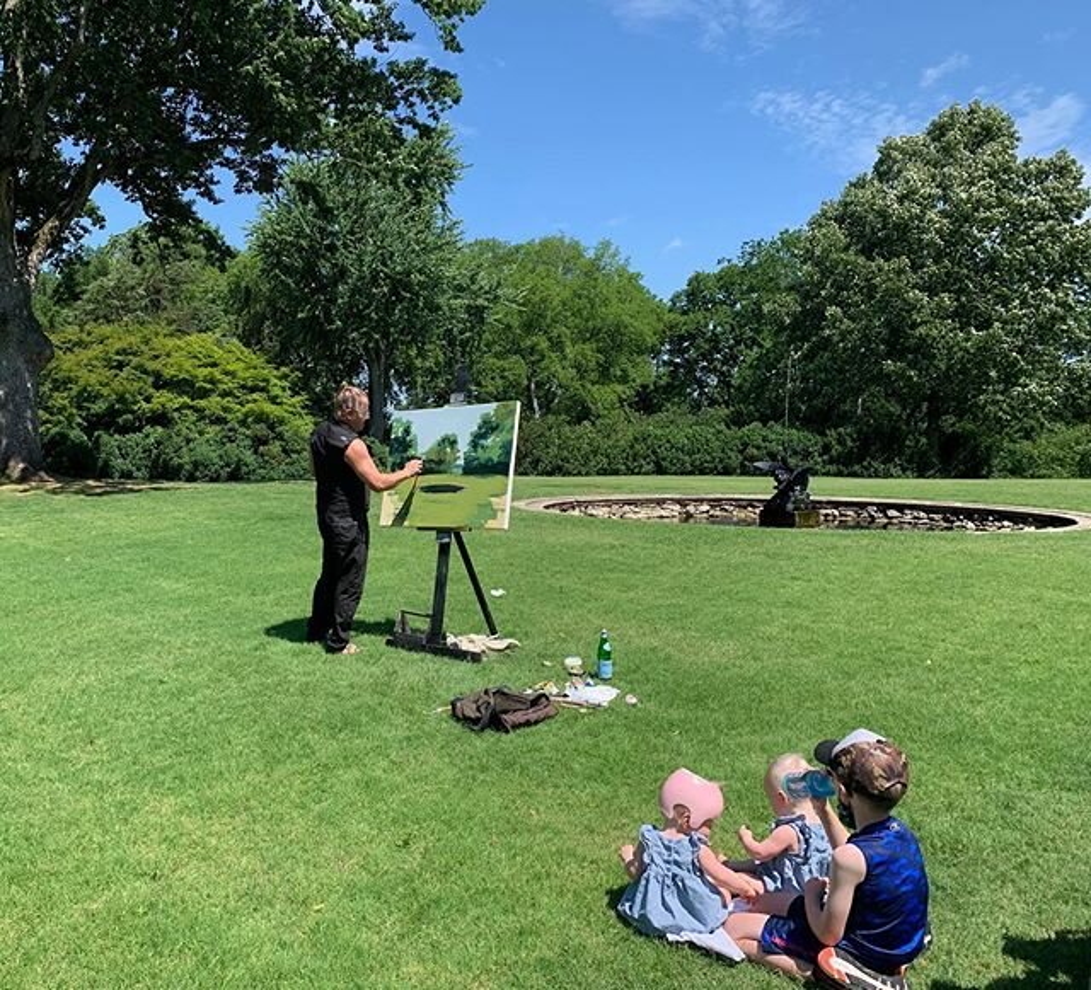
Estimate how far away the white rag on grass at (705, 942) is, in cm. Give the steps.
Edges: (666, 933), (745, 958)
Actual size ≈ 27.6 cm
Apparent size = sqrt((745 - 666)^2 + (958 - 933)^2) = 83 px
Focal length ≈ 920 px
Distance from the camera = focal length * actual size / apparent size = 920 * 27.6 / 83 = 305.9 cm
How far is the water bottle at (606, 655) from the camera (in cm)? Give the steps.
Edges: (605, 629), (604, 681)
Actual size ≈ 34.0 cm
Apparent size = sqrt((605 - 604)^2 + (681 - 629)^2) = 52 px
Distance from the camera = focal length * actual size / apparent size = 920 * 34.0 / 52 = 601.5 cm
